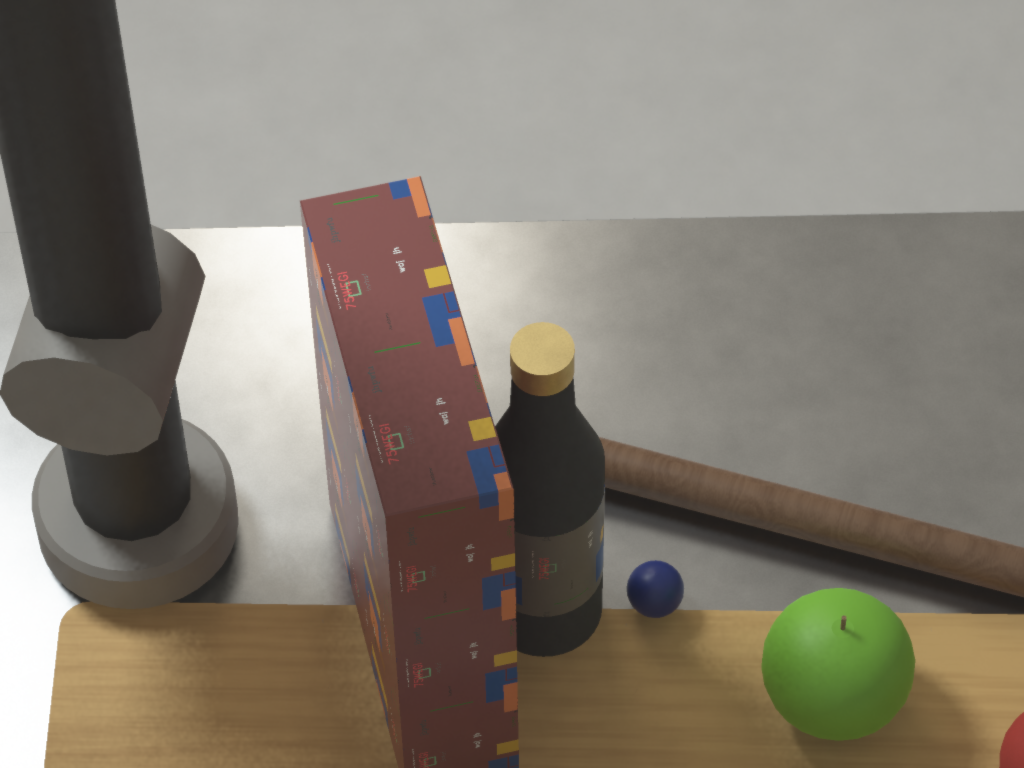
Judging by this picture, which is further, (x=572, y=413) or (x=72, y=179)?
(x=572, y=413)

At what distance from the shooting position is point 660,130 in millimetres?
2916

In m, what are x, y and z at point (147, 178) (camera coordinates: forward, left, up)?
(2.894, 0.296, 0.167)

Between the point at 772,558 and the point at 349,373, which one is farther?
the point at 772,558

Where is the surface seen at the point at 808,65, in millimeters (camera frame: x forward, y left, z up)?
(2953, -246, 264)

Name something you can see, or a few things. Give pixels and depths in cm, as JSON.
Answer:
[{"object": "ball", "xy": [655, 589], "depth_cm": 181.0}]

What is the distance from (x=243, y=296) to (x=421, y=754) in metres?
0.329

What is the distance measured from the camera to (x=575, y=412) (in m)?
1.685

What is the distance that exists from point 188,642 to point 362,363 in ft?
0.927

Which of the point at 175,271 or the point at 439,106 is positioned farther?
the point at 439,106

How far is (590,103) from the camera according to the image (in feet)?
9.622

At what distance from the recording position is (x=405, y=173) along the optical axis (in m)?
2.894

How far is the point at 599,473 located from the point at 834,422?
0.751ft

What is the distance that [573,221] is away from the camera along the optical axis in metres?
1.980

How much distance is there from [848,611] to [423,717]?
0.714 ft

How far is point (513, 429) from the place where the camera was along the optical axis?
1687 millimetres

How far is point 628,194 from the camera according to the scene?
9.445 feet

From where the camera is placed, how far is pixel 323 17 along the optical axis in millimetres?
2989
